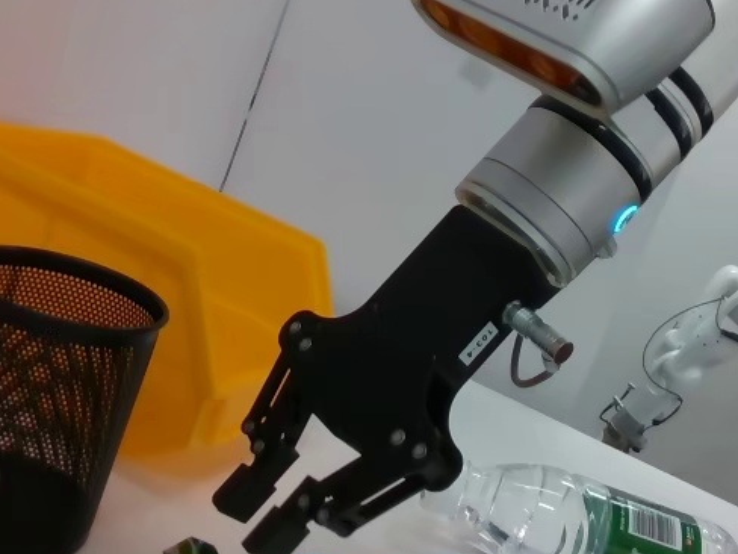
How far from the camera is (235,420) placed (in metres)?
0.473

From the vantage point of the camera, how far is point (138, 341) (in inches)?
14.06

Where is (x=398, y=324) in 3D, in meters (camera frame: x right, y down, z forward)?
(0.011, 0.018, 0.340)

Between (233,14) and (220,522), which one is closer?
(220,522)

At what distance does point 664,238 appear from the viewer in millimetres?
2383

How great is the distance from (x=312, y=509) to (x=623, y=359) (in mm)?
2218

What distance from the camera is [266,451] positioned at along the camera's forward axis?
14.17 inches

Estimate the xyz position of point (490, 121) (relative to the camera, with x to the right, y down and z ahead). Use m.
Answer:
(0.115, -0.146, 0.863)

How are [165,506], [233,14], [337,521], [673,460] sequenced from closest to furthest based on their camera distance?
[337,521] < [165,506] < [233,14] < [673,460]

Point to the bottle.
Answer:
(604,535)

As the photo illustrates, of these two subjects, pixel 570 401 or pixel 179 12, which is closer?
pixel 179 12

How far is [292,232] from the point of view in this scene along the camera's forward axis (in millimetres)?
559

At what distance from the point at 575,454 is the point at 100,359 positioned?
0.507 meters

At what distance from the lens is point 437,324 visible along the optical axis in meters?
0.338

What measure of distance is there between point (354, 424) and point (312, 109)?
61.3 centimetres

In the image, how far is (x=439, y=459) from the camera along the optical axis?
0.329 metres

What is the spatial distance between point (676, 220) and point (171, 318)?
6.975 ft

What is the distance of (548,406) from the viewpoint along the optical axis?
88.4 cm
